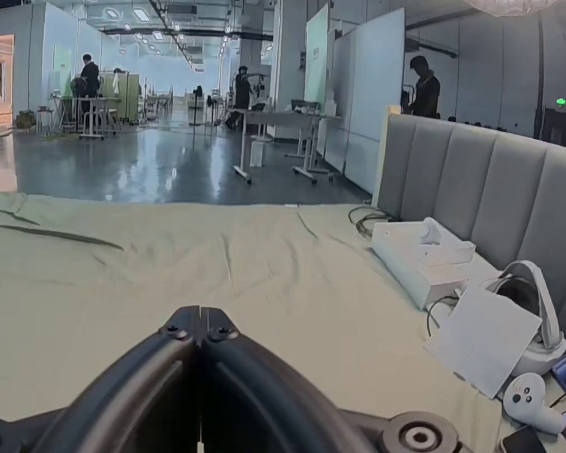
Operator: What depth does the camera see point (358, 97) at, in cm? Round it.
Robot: 335
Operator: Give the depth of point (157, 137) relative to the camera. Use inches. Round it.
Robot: 200
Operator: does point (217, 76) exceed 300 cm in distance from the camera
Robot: yep
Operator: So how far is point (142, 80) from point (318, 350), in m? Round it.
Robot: 6.77
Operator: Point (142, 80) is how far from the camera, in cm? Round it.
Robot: 568
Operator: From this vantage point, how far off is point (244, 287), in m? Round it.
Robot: 0.63
